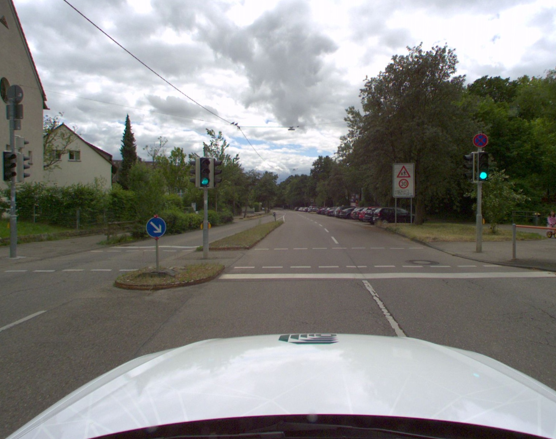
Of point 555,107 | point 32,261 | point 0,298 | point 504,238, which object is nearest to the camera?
point 0,298

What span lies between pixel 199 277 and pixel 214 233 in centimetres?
1411

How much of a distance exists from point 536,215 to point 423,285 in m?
20.4

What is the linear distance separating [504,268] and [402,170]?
518 inches

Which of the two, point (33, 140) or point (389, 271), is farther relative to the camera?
point (33, 140)

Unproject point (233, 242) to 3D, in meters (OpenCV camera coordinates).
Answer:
(-1.67, 0.87, 13.93)

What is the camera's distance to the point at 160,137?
49816 millimetres

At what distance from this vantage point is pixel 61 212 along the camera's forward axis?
1825 cm

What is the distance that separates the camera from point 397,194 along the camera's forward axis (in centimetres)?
2067

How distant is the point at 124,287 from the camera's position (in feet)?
22.9

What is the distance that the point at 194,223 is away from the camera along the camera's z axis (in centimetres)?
2448

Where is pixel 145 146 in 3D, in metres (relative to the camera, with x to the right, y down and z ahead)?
(-17.95, -9.96, 49.58)

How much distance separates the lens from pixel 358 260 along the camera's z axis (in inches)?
383

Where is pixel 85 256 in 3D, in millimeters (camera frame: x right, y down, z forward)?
(-6134, 1152, 12004)

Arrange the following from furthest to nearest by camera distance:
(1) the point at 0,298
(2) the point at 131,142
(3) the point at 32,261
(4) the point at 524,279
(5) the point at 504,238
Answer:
(2) the point at 131,142 → (5) the point at 504,238 → (3) the point at 32,261 → (4) the point at 524,279 → (1) the point at 0,298

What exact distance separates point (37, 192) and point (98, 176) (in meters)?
30.6

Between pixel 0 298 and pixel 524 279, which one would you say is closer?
pixel 0 298

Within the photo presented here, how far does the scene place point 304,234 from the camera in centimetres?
1899

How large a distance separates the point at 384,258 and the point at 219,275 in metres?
4.74

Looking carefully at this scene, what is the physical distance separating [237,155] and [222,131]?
128 inches

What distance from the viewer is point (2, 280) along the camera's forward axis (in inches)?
327

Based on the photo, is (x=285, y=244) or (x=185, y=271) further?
(x=285, y=244)

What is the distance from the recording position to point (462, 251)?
35.5 ft
